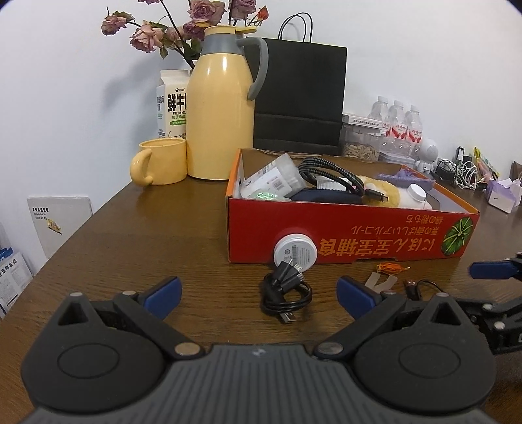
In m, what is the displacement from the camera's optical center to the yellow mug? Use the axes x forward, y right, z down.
(0.411, -0.181, -0.103)
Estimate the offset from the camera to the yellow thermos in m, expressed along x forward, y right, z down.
(0.405, -0.067, -0.192)
